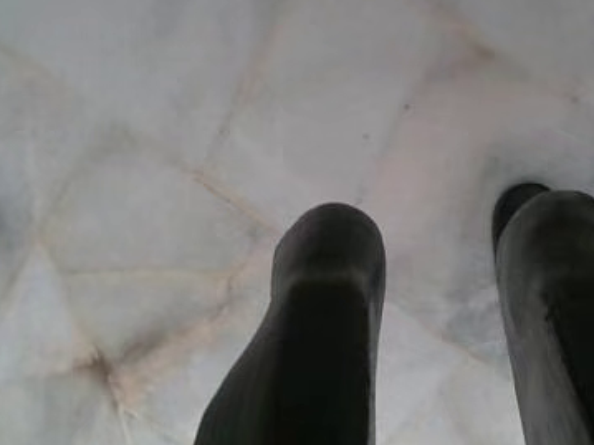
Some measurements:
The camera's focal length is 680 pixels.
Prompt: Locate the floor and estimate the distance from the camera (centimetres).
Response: <110, 63>, 63.6 cm

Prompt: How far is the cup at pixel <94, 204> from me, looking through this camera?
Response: I can't find the cup in this picture.

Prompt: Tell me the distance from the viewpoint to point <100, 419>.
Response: roughly 67.7 cm

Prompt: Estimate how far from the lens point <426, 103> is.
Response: roughly 57.9 cm

